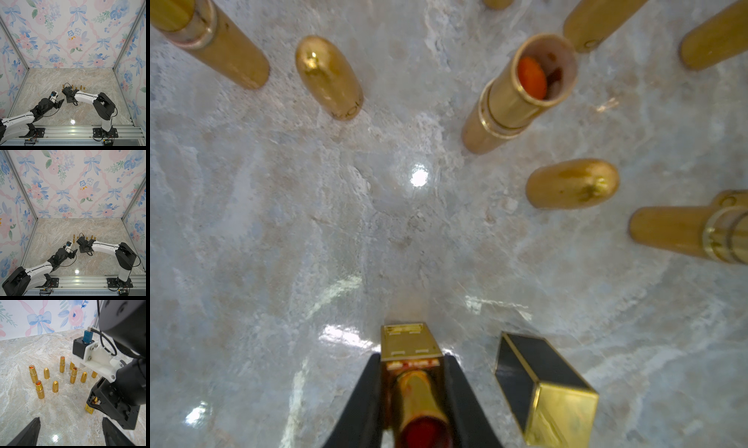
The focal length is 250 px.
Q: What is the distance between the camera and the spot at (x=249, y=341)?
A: 4.5 inches
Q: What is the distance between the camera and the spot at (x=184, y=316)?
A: 4.3 inches
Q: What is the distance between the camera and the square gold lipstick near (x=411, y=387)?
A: 2.8 inches
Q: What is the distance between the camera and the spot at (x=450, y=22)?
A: 4.7 inches
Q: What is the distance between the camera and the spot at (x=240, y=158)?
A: 4.3 inches
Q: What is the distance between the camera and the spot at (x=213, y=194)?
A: 4.2 inches
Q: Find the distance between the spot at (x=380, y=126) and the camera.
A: 4.6 inches
